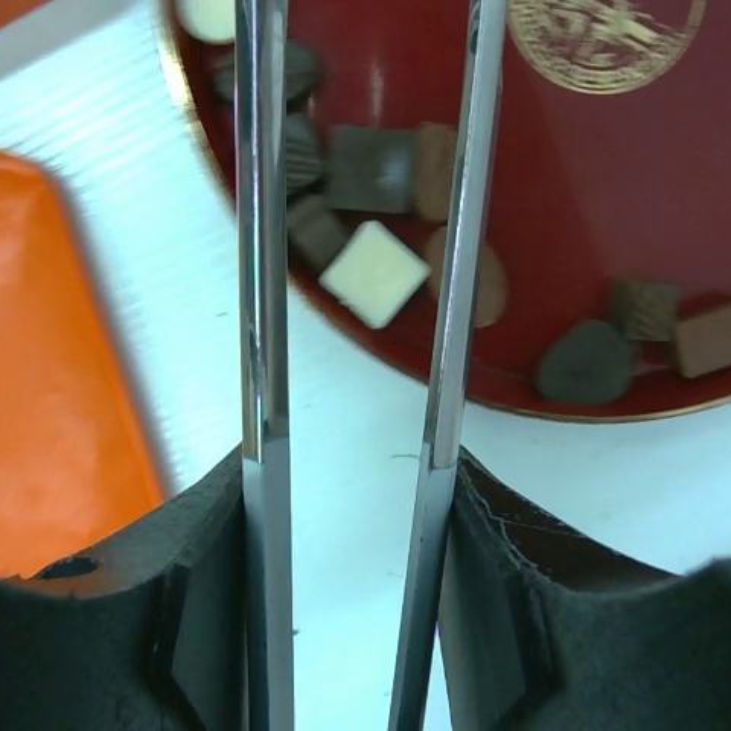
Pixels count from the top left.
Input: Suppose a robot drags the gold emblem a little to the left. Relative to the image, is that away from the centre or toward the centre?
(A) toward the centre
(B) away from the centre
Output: (A) toward the centre
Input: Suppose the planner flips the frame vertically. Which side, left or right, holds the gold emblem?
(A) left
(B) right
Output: (B) right
